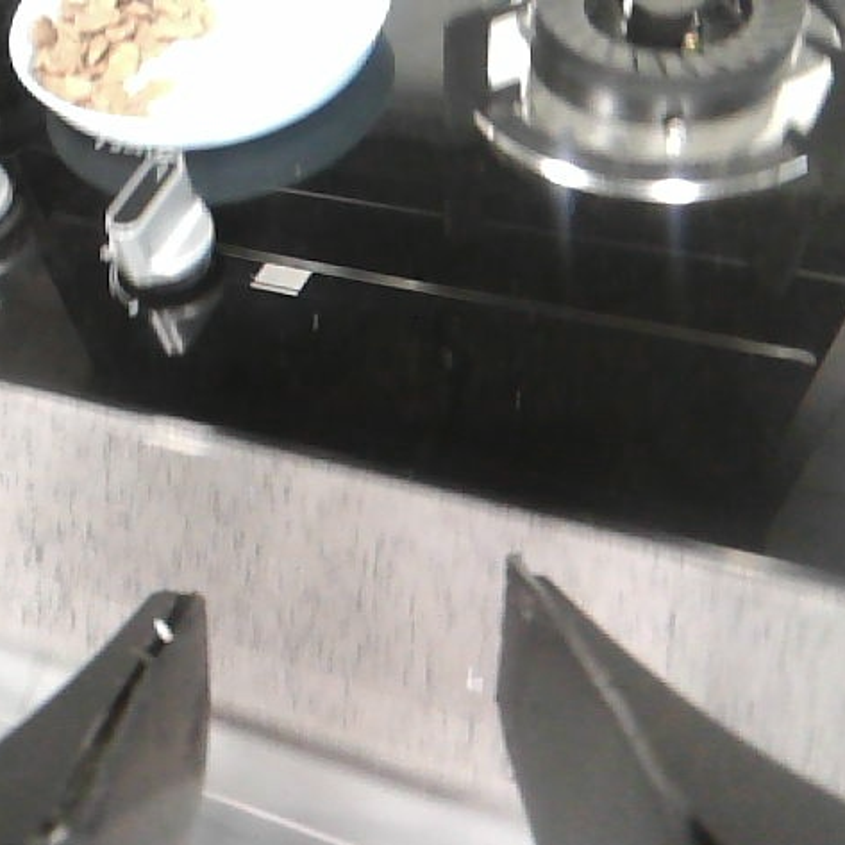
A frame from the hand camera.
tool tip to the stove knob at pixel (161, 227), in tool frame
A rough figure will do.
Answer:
3in to the left, 1in up, 9in forward
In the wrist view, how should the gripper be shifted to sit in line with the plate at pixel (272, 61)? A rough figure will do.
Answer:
1in to the left, 3in up
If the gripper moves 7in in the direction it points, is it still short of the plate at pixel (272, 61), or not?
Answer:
yes
